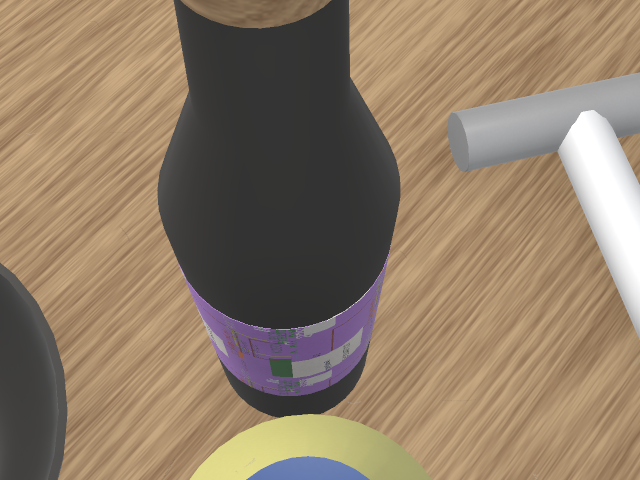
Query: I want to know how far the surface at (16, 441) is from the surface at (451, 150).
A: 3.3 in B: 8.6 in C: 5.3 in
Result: B
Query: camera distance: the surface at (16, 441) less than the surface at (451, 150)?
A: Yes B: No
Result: A
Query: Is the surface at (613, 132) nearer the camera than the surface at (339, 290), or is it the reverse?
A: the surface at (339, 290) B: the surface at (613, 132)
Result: A
